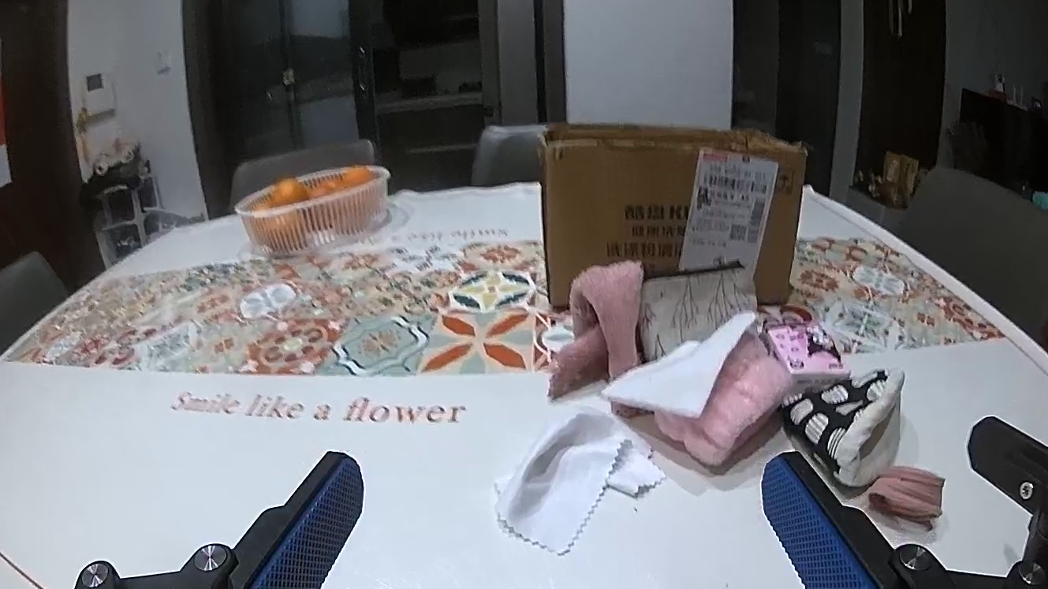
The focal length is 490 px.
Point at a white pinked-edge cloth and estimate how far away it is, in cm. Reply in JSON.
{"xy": [568, 482], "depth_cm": 26.4}
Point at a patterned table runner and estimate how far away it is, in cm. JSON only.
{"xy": [292, 325], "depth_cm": 44.1}
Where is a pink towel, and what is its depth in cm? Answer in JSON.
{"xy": [604, 318], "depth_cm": 31.6}
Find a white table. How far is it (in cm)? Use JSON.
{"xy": [173, 476], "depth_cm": 25.0}
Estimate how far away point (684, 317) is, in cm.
33.8
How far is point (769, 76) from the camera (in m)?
3.241
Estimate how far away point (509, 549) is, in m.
0.227
